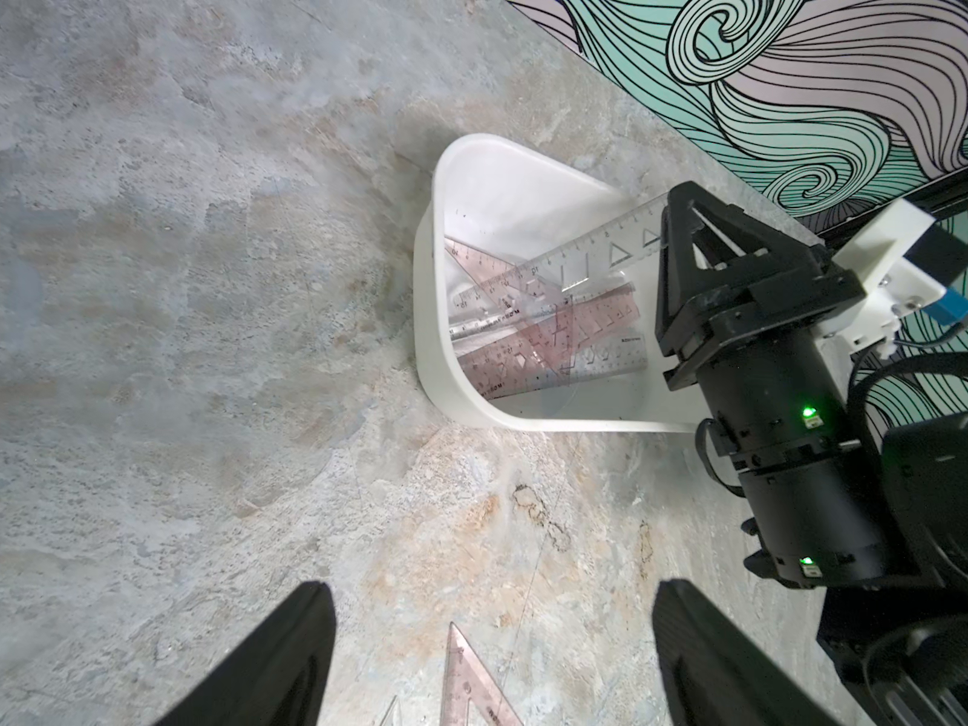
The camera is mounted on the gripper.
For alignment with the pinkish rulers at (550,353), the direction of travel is right.
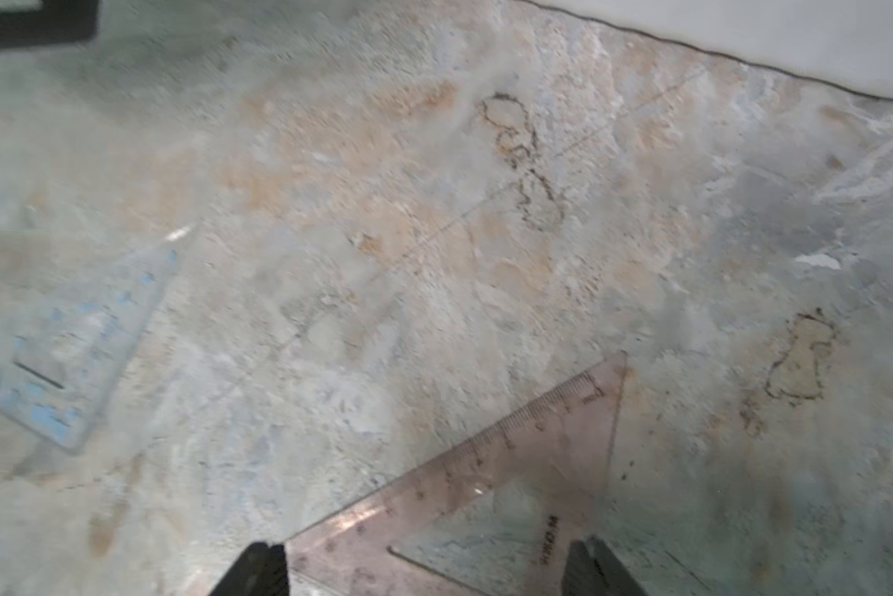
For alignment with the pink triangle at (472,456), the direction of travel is right.
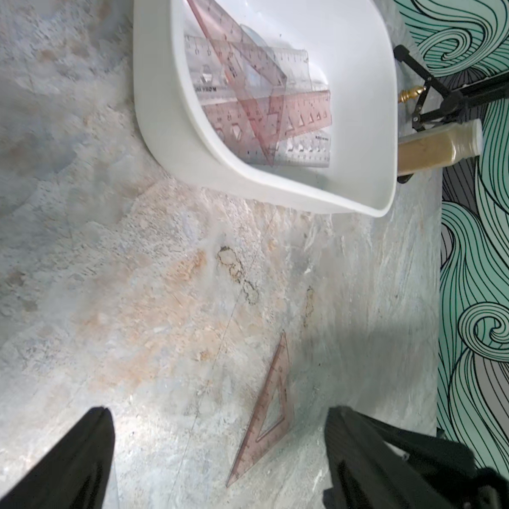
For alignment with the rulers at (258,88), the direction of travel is right.
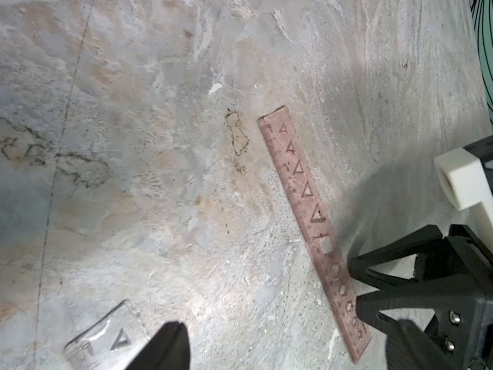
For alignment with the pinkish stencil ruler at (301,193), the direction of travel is right.
